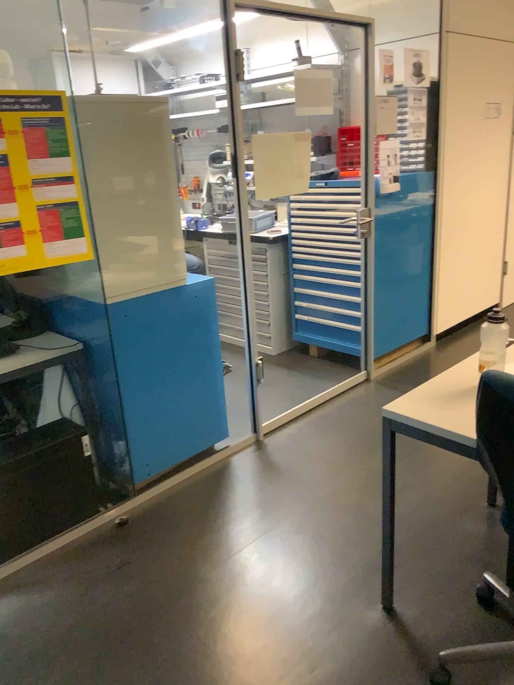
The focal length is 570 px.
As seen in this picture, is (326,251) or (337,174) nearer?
(326,251)

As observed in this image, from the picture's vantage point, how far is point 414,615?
1.84m

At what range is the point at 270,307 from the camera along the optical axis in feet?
13.9

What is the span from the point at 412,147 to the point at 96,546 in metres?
2.95

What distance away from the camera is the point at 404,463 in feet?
8.99

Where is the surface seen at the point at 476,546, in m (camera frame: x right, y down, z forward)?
(0.81, 0.78, 2.10)

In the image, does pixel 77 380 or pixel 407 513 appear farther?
pixel 77 380

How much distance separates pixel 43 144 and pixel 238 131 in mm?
952

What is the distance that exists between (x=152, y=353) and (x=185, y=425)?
43 cm

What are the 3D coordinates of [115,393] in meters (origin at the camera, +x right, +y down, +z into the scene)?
(-0.62, 0.26, 2.52)

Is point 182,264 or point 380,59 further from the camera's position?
point 380,59

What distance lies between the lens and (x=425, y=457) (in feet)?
9.04

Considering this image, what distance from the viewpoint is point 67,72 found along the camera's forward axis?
2.00 metres

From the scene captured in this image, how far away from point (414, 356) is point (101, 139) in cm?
278

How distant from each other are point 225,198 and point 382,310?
160cm

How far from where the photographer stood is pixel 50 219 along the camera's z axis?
6.68 feet

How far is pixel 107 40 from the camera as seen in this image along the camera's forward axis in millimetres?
2223

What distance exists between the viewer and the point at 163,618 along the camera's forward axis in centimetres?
190

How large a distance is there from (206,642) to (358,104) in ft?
11.9

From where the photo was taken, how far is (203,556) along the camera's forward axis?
218 centimetres

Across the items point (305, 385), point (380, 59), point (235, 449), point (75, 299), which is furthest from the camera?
point (305, 385)

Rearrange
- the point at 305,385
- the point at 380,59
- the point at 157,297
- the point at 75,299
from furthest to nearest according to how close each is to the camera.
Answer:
the point at 305,385
the point at 380,59
the point at 157,297
the point at 75,299

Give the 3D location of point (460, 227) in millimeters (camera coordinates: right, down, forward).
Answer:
(1539, -809, 4273)
